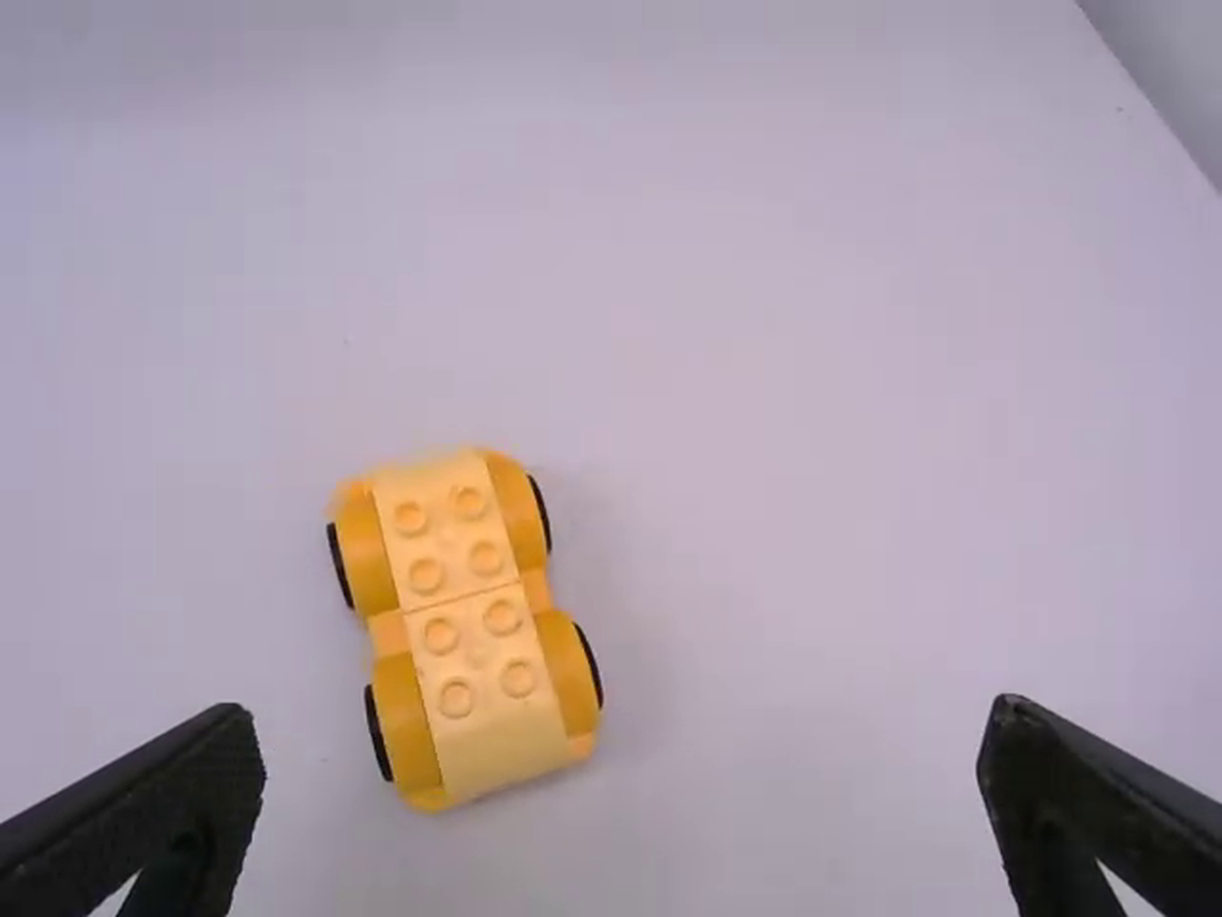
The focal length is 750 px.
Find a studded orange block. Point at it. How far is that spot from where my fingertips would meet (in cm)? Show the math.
Where the fingertips would meet: at (618, 742), depth ≈ 9.5 cm
Studded orange block: at (485, 692), depth ≈ 18.5 cm
Ahead = object depth − fingertip depth = 18.5 − 9.5 = 9.0 cm
Right of the fingertips ≈ -3.2 cm
Down from the fingertips ≈ 2.1 cm
Distance = √(ahead² + right² + down²) = √(9.0² + (-3.2)² + 2.1²) = 9.8 cm
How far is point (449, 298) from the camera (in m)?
0.272
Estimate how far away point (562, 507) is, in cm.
24.9
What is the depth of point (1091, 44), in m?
0.412
